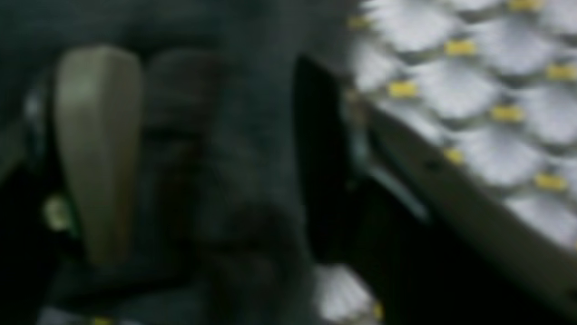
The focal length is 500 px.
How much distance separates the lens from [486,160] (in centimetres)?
18.9

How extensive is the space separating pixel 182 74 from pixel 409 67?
0.085 metres

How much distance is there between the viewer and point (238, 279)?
0.161m

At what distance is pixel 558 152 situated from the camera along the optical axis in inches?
7.68

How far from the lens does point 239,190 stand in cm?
16.3

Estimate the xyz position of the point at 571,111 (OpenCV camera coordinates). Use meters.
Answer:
(0.100, -0.019, 0.195)

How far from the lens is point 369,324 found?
18.4cm

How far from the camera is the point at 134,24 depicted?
0.136 meters

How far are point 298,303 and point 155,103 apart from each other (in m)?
0.080

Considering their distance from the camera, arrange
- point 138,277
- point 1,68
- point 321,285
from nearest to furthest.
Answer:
point 1,68, point 138,277, point 321,285

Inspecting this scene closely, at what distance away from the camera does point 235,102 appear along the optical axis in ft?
0.484

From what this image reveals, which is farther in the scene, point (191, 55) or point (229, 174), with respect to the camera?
point (229, 174)

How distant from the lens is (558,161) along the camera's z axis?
195 millimetres

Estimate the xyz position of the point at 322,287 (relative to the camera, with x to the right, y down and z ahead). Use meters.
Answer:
(0.011, 0.043, 0.180)

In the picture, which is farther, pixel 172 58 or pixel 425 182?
pixel 172 58

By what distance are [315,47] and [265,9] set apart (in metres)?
0.027

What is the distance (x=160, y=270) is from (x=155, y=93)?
0.185 feet

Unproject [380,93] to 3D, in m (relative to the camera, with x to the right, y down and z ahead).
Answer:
(0.031, -0.024, 0.181)

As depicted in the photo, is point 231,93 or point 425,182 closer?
point 425,182

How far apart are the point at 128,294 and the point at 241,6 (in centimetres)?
9.5

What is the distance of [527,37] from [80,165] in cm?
16.8

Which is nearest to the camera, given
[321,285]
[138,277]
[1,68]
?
[1,68]

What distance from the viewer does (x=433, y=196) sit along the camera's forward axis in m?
0.076
